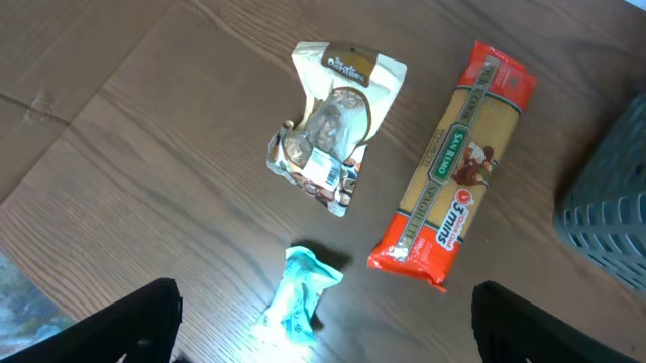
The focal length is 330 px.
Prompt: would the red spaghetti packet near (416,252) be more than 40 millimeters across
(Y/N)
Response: Y

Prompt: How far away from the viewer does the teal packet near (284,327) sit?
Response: 375 millimeters

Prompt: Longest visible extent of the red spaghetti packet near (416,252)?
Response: 305 millimeters

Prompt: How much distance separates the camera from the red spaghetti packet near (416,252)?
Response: 385 millimeters

